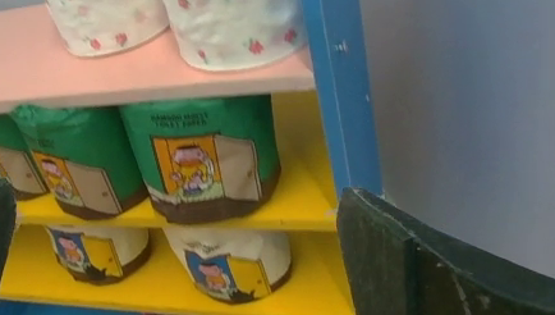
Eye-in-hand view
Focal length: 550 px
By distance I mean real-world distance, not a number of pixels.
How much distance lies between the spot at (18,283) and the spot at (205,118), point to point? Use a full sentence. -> From the spot at (18,283) to the spot at (205,118) it is 39.0 cm.
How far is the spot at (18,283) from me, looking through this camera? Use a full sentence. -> Seen from the camera, the spot at (18,283) lies at a depth of 61.8 cm.
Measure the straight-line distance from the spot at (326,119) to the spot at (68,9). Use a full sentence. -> The spot at (326,119) and the spot at (68,9) sit about 21.7 cm from each other.
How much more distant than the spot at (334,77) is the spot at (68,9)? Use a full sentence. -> With the spot at (334,77) set to zero depth, the spot at (68,9) sits at 5.8 cm.
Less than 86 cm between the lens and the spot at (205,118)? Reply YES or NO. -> YES
